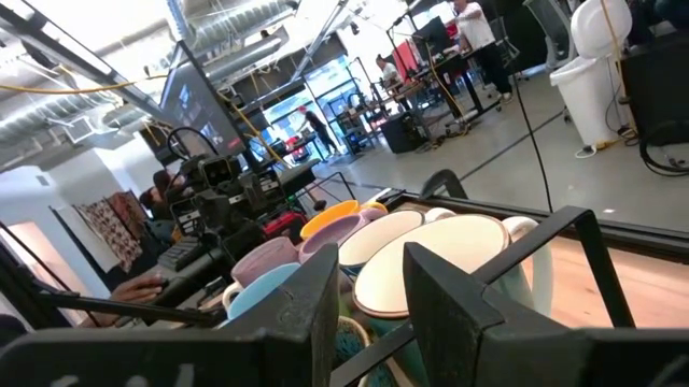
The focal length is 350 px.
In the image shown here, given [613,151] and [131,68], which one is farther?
[131,68]

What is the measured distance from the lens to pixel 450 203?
0.64m

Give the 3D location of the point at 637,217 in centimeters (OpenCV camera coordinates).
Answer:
(133.1, 10.1, 155.2)

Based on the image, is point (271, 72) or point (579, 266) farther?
point (271, 72)

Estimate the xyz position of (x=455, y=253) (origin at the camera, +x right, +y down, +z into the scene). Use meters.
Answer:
(0.069, 0.035, 0.210)

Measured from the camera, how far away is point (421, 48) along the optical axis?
4.12 metres

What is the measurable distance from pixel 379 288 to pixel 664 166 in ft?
7.17

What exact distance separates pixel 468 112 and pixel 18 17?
4197 mm

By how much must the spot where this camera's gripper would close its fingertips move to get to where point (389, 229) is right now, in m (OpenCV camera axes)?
(0.031, 0.011, 0.193)

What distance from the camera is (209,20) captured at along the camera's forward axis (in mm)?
3959

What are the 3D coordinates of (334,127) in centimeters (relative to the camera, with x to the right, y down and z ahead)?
(-10.7, -101.2, 522.2)

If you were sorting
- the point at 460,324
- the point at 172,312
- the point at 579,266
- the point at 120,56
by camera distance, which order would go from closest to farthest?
the point at 460,324, the point at 579,266, the point at 172,312, the point at 120,56

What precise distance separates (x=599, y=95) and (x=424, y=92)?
2.55 metres

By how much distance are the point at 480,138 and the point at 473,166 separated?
0.80 m

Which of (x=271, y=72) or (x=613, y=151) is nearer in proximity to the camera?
(x=613, y=151)

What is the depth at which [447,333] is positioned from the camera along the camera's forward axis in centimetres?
7.1

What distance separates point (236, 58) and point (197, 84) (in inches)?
159.97

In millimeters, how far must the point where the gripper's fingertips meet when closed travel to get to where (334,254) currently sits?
18

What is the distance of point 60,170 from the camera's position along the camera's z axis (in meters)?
4.26

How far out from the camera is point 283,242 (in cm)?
47.1

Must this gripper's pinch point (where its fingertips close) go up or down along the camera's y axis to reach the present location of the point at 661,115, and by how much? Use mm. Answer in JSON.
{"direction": "up", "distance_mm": 432}

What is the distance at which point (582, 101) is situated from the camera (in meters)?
2.22

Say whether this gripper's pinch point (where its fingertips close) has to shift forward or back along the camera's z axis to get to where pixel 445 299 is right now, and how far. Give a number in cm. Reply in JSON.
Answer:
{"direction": "back", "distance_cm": 3.8}

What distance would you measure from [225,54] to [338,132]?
6.174 ft

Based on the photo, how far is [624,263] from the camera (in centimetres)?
34.7

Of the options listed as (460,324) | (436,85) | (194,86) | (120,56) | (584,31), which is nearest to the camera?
(460,324)

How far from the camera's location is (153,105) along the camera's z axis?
12.650ft
